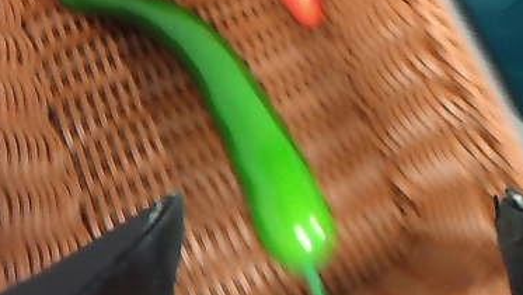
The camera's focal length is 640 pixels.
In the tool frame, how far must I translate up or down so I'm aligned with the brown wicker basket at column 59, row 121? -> down by 1.5 in
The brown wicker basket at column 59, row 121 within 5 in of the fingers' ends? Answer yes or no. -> no
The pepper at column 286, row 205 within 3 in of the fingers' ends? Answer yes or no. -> no
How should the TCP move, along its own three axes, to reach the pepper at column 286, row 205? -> left by 0.8 in, down by 2.3 in, forward by 3.8 in
